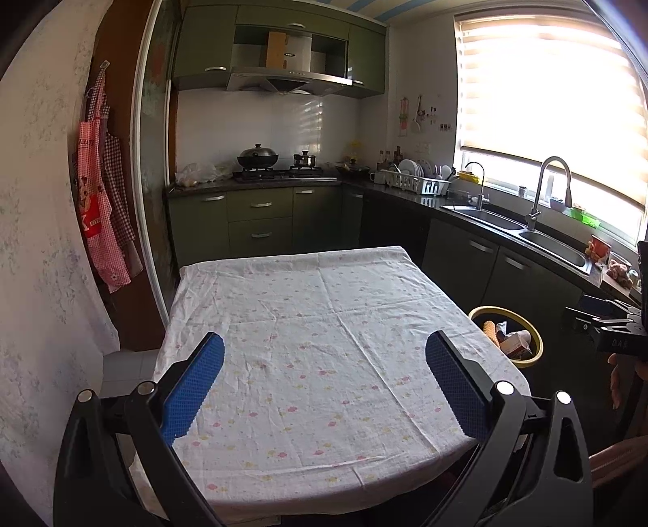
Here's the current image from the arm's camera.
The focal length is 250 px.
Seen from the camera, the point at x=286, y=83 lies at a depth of five feet.
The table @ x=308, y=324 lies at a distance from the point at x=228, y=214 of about four feet.
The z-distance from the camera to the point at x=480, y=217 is four feet.
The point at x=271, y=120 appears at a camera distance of six feet.
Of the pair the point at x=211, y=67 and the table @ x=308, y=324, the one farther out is the point at x=211, y=67.
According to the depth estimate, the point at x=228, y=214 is five feet from the camera.
